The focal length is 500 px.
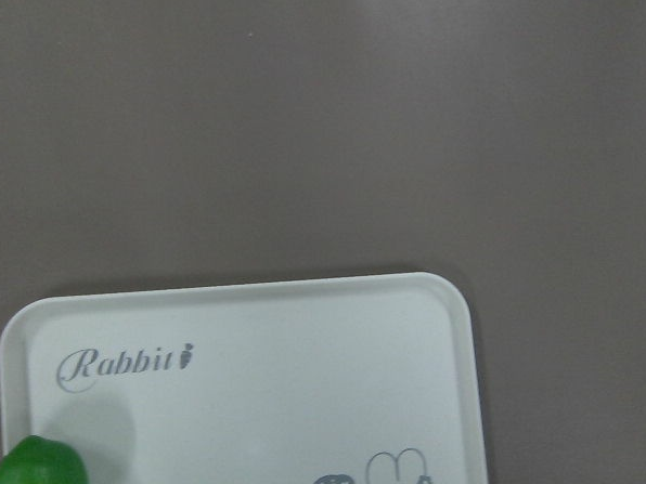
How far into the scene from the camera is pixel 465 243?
35.7cm

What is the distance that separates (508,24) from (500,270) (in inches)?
7.19

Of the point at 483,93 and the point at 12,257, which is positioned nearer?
the point at 12,257

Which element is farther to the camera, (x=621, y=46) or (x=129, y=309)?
(x=621, y=46)

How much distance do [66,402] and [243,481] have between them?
0.414 ft

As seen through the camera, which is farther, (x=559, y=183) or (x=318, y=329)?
(x=559, y=183)

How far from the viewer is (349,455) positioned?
1.093 ft

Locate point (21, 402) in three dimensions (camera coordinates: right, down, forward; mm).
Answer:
(-195, 104, 324)

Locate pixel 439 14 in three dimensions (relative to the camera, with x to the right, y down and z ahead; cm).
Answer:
(8.6, -16.7, 37.1)

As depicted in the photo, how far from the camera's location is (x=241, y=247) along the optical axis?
1.142 feet

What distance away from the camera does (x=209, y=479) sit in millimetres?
326

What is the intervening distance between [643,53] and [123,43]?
1.257ft

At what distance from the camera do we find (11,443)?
31.8cm

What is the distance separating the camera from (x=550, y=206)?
0.364 metres

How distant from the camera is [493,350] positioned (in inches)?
13.75

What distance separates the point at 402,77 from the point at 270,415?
25.4 centimetres

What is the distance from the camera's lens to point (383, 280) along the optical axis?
347 millimetres

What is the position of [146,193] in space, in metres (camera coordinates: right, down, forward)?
(-0.121, -0.034, 0.347)

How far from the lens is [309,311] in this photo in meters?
0.344

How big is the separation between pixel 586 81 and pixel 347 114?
18.1 centimetres

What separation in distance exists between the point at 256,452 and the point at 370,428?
77 mm
